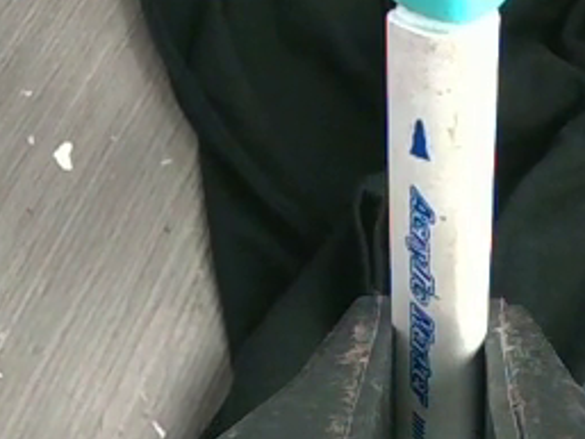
> Estimate the camera's range to the spot at pixel (265, 32).
Options: 23.8 inches | 10.6 inches | 15.9 inches
15.9 inches
> So how far is the spot at pixel (80, 98) from the spot at pixel (246, 371)?
Options: 5.1 inches | 3.3 inches
5.1 inches
> the depth at the spot at pixel (80, 98)?
Options: 15.2 inches | 29.6 inches
15.2 inches
> what's the real distance the spot at pixel (28, 87) to the spot at pixel (265, 32)
Options: 1.9 inches | 3.6 inches
3.6 inches
> i need the depth for the spot at pixel (246, 371)
Options: 20.5 inches | 13.0 inches | 5.2 inches | 8.2 inches
13.0 inches
> Compute the depth of the spot at pixel (10, 210) in camera coordinates.
Options: 22.5 inches | 14.4 inches
14.4 inches
> Along the viewing direction, how far away is the spot at pixel (28, 87)?
Options: 7.3 inches | 15.0 inches | 30.9 inches
15.0 inches
